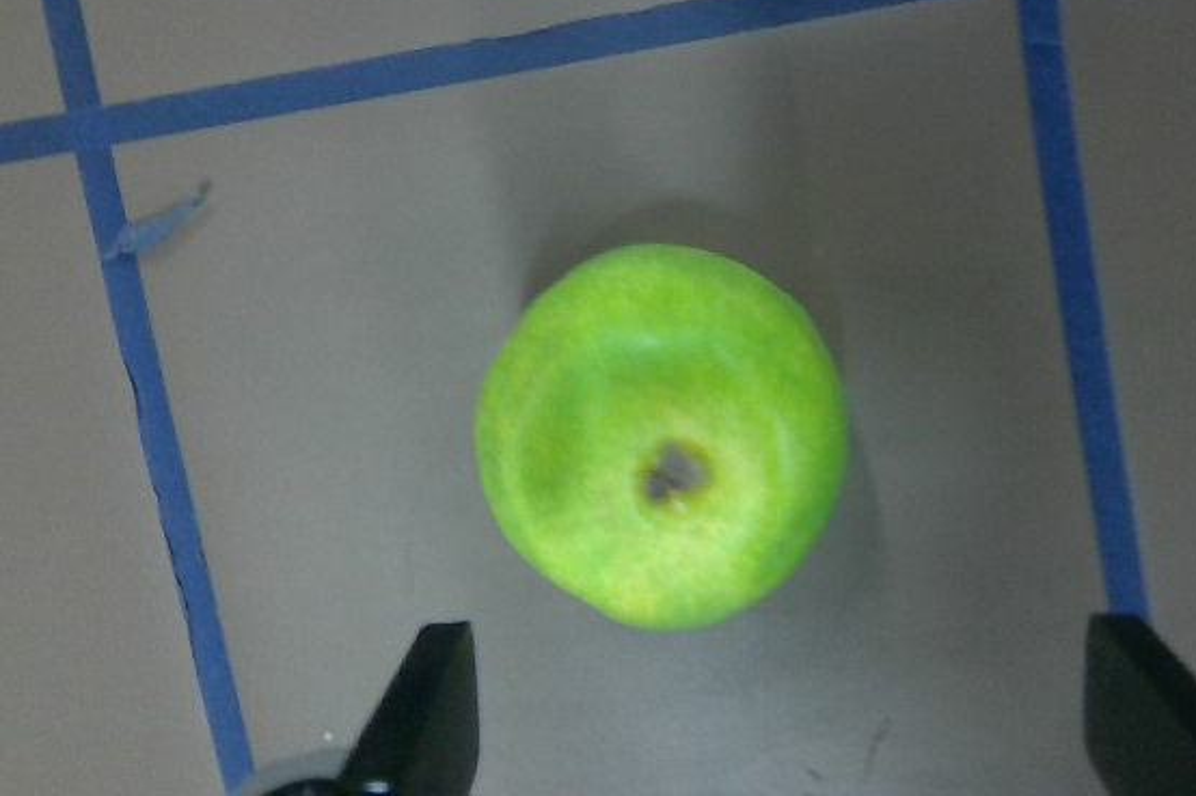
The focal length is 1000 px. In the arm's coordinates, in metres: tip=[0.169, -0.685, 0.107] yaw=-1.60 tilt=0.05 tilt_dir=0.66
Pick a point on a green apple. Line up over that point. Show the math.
Green apple: at (663, 428)
Going straight down, the gripper lands at: (768, 566)
Gap right in the image ≈ -0.019 m
Gap up in the image ≈ 0.028 m
Image right, in the arm's axes = (cos(yaw), sin(yaw)) = (cos(-1.60), sin(-1.60)) = (-0.029, -1.000)
Image up, in the arm's axes = (-sin(yaw), cos(yaw)) = (1.000, -0.029)
Move = gap right · image right + gap up · image up = -0.019 · (-0.029, -1.000) + 0.028 · (1.000, -0.029) = (0.029, 0.018) m
New position = tip + move = (0.169, -0.685) + (0.029, 0.018) = (0.198, -0.667) m
Length of the move = √(0.029² + 0.018²) = 0.034 m
Lined up before moving (within 0.02 m)? 0.034 ≥ 0.02, so no
